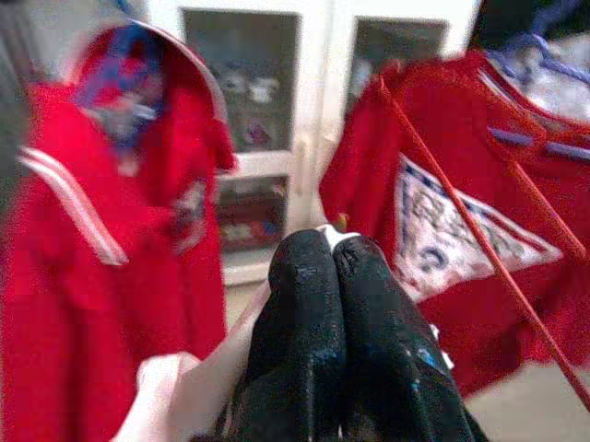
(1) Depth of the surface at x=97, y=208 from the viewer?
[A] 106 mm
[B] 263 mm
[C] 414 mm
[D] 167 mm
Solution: B
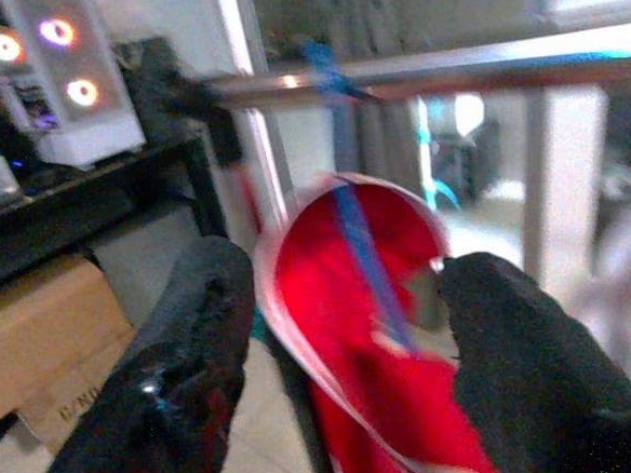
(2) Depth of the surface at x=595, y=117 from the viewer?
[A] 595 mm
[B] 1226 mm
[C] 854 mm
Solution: A
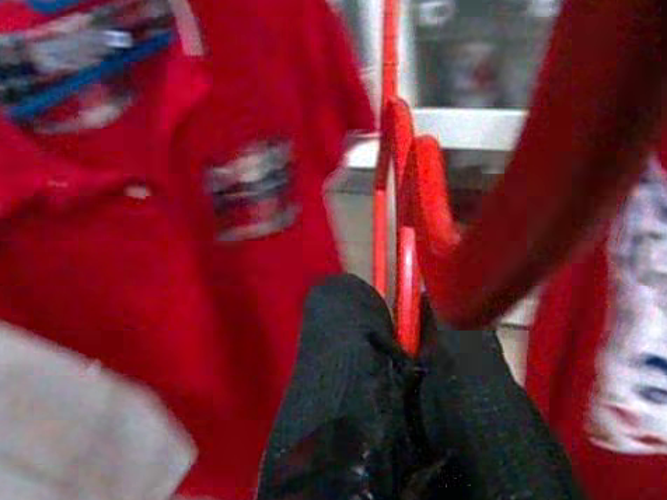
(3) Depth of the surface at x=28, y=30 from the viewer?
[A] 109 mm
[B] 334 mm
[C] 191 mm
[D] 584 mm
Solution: B
